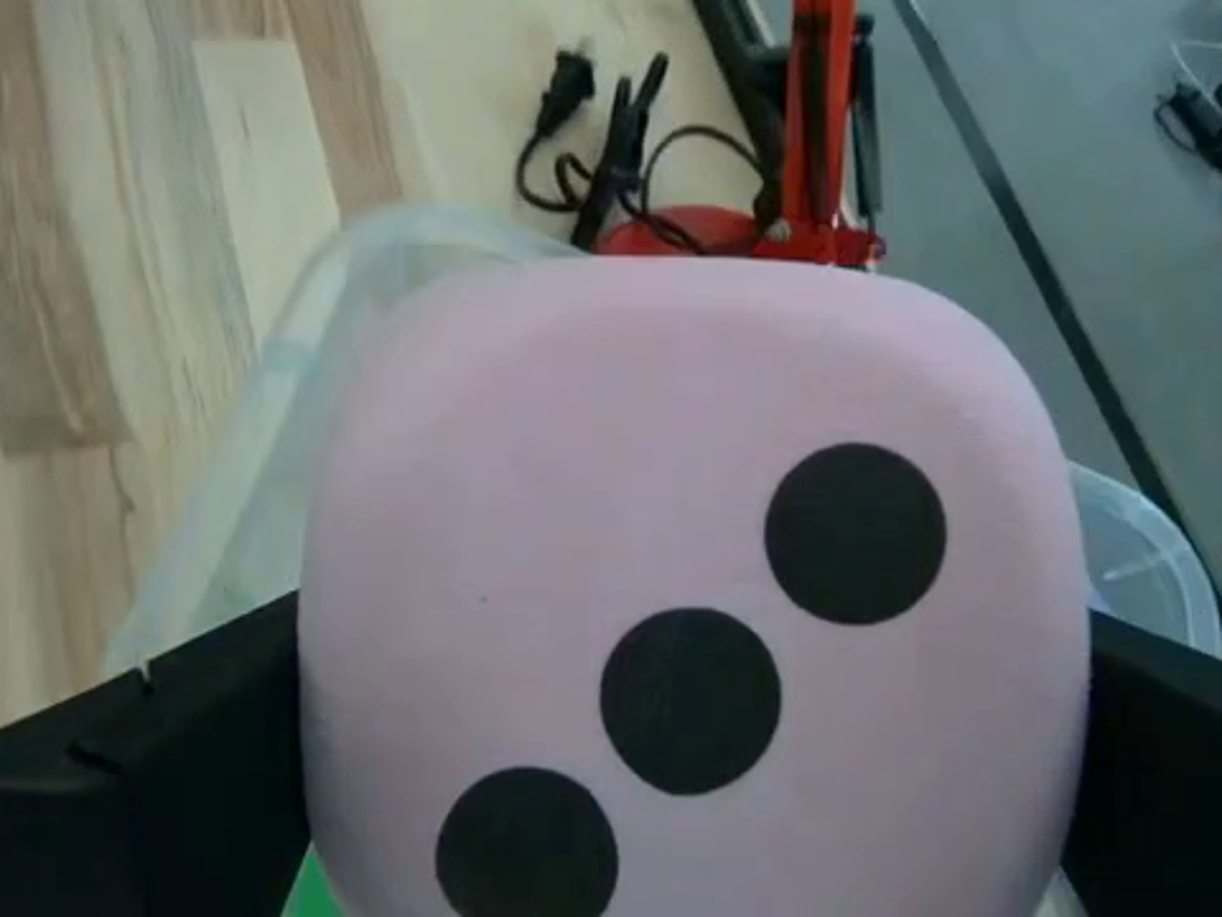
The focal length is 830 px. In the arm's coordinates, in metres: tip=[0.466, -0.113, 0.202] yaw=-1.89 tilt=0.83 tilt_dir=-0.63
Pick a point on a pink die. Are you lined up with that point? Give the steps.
Pink die: at (696, 620)
Where the gripper would land if it went straight down: (671, 602)
Error right in the image ≈ -0.011 m, after correcting for the viewing angle (in raw pixels, the point is right of the landing spot)
Error up in the image ≈ -0.010 m
Image right, in the arm's axes = (cos(yaw), sin(yaw)) = (cos(-1.89), sin(-1.89)) = (-0.314, -0.949)
Image up, in the arm's axes = (-sin(yaw), cos(yaw)) = (0.949, -0.314)
Move = error right · image right + error up · image up = -0.011 · (-0.314, -0.949) + (-0.010) · (0.949, -0.314) = (-0.006, 0.014) m
Goal = tip + move = (0.466, -0.113) + (-0.006, 0.014) = (0.460, -0.099) m
Distance to move = √((-0.006)² + 0.014²) = 0.015 m
Lined up (within 0.02 m)? 0.015 < 0.02, so yes
